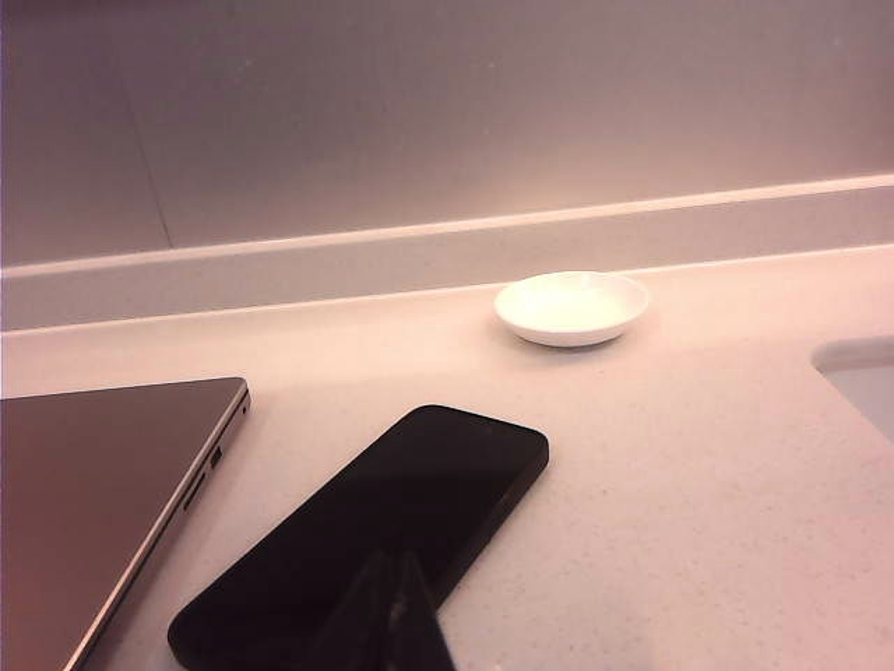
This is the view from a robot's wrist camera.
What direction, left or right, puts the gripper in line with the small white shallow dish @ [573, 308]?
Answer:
right
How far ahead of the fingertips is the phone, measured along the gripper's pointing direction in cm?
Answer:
about 14.0cm
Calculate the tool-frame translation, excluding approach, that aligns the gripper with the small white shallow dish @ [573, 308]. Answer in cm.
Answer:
8.5cm right / 13.5cm down
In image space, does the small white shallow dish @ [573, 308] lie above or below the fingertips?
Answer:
above
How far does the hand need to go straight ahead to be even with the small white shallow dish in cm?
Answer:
about 32.7cm
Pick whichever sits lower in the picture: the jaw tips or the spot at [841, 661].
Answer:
the spot at [841, 661]
